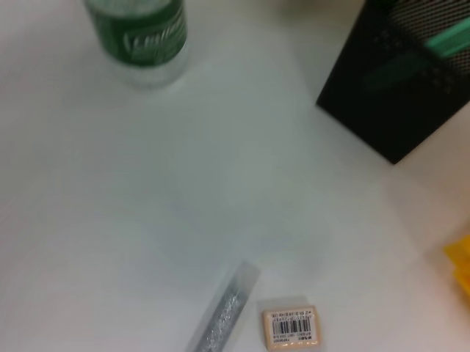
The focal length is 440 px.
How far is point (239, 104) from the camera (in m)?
0.316
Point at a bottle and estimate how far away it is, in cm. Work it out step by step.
Position in the image: (143, 37)
Endpoints: (100, 43), (186, 43)
Span in the image = 186 − 100 = 86 px
Physical span ≈ 5.4 cm
Distance = focal length × physical span ÷ span in the image = 440 × 5.4 ÷ 86 = 27.6 cm
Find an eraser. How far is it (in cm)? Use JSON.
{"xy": [292, 326], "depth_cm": 25.7}
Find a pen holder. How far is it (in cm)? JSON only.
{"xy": [396, 95], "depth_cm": 25.3}
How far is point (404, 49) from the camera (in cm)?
22.4
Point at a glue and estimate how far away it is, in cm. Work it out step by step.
Position in the image: (220, 323)
Endpoints: (216, 305), (238, 316)
Span in the image = √((238 − 216)² + (316 − 305)²) = 25 px
Physical span ≈ 1.5 cm
Distance = focal length × physical span ÷ span in the image = 440 × 1.5 ÷ 25 = 26.4 cm
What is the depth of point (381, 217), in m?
0.296
